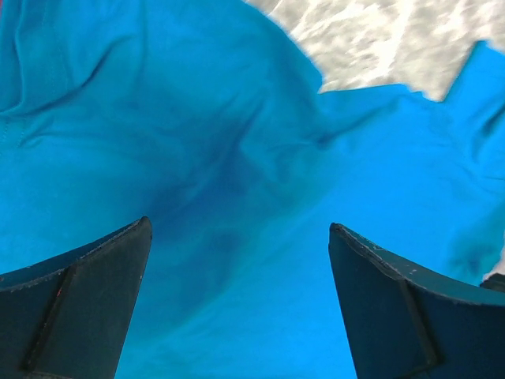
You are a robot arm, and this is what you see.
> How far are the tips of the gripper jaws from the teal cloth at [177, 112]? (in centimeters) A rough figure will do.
9
